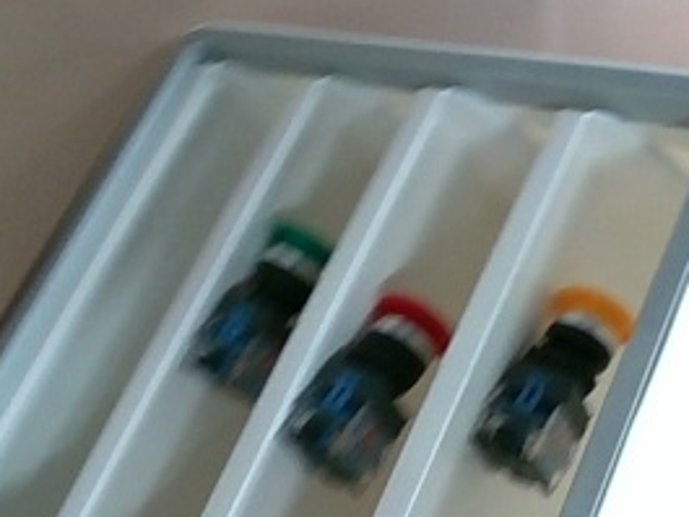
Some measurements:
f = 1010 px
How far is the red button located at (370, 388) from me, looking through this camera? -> The depth is 0.394 m.
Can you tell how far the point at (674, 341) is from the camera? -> Estimated at 0.329 m.
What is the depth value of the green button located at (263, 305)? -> Close to 0.438 m.
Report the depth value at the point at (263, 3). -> 0.555 m, roughly.
